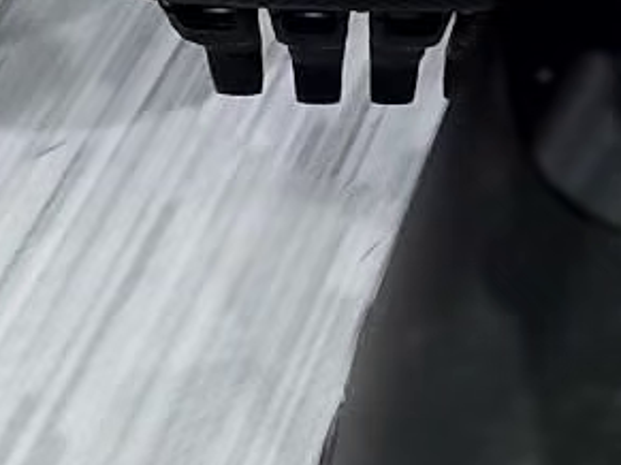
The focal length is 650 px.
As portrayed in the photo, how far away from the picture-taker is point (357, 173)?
69.5cm

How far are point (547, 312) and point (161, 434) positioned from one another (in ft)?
2.123

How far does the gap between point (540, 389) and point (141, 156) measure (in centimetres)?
73.0

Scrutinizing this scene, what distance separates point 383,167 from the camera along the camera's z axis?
691 mm

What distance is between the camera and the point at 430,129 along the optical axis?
695 millimetres

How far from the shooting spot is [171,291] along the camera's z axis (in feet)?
2.279

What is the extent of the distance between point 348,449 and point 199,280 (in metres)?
0.624

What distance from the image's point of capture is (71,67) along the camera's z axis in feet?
2.637

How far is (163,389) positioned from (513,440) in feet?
2.096

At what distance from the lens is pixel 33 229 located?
74.6cm

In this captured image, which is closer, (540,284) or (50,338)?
(540,284)

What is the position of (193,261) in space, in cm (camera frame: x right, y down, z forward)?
(-12.1, 3.0, 70.0)

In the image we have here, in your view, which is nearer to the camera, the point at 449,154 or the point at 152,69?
the point at 449,154

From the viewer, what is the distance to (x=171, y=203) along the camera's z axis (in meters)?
0.725

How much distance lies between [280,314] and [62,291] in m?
0.236

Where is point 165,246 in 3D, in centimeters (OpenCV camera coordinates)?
(-15.2, 1.4, 71.1)

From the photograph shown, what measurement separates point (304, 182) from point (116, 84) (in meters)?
0.269

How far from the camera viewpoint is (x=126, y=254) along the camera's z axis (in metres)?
0.717

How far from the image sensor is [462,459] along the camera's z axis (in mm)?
65

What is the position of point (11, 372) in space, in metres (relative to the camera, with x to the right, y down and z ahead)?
(-0.297, 0.138, 0.699)

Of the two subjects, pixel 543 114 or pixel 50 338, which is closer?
pixel 543 114
